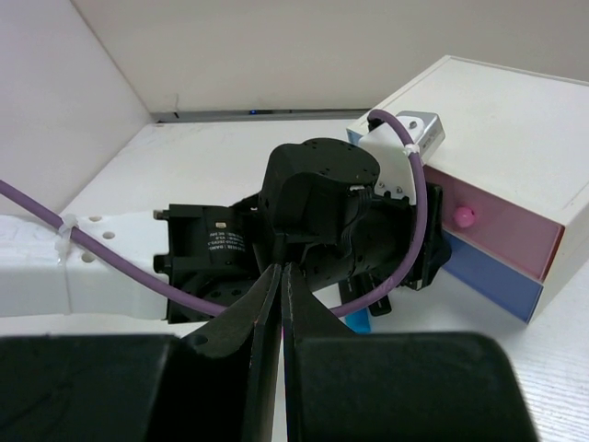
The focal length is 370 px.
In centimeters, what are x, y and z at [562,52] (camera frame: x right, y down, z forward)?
(38.2, -24.6, 51.5)

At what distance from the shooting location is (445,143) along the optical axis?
33.9 centimetres

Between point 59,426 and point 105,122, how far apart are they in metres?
0.97

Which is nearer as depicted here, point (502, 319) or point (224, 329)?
point (224, 329)

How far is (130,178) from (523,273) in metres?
0.74

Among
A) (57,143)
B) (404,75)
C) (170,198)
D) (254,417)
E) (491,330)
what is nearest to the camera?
(254,417)

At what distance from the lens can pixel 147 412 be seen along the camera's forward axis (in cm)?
3.0

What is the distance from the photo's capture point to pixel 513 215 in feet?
0.93

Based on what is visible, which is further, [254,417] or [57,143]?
[57,143]

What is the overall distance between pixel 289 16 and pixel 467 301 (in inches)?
21.08

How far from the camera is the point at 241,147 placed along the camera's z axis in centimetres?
73.6

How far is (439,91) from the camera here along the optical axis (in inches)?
15.54

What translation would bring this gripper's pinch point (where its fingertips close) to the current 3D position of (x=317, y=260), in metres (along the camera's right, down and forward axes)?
(0.021, 0.007, 0.110)

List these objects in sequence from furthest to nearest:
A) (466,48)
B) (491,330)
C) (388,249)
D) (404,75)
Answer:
(404,75) > (466,48) > (491,330) > (388,249)

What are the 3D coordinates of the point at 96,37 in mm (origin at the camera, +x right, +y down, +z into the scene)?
(-452, -421, 812)

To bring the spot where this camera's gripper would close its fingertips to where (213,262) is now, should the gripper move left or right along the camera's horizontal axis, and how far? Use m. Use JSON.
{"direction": "left", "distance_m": 0.047}

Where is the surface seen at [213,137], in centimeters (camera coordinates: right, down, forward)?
(-17.9, -18.8, 79.2)

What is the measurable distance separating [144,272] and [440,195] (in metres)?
0.24

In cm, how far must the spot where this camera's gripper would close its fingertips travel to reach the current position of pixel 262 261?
9.3

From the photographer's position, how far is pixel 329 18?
600mm

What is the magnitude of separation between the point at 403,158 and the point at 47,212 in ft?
0.80

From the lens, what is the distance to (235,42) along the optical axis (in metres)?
0.70

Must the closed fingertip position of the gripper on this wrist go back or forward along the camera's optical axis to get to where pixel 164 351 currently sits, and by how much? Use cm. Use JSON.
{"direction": "back", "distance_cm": 11.6}

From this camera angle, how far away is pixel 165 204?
2.231 feet

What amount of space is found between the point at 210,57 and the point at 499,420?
83.0 centimetres

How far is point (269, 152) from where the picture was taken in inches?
27.35
